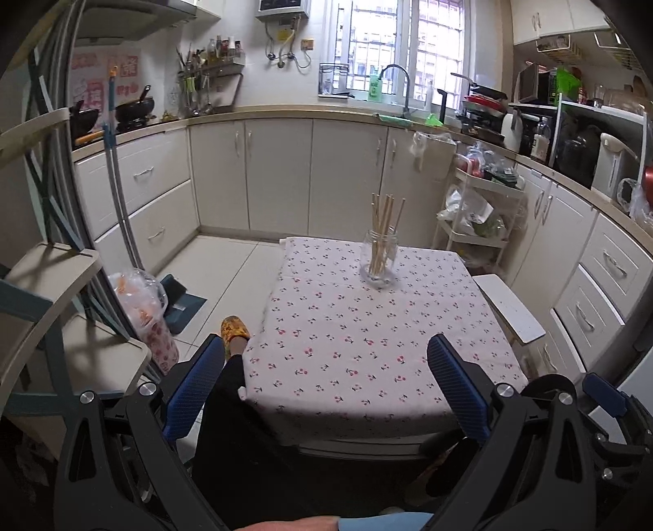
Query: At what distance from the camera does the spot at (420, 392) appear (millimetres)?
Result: 359 mm.
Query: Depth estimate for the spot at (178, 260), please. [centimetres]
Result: Roughly 135.0 cm.
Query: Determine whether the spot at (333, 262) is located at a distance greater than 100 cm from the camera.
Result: No
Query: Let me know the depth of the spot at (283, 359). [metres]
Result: Somewhere near 0.404 m.
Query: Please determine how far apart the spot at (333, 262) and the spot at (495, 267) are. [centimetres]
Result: It comes to 105.4 cm.
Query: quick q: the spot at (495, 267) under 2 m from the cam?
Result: Yes
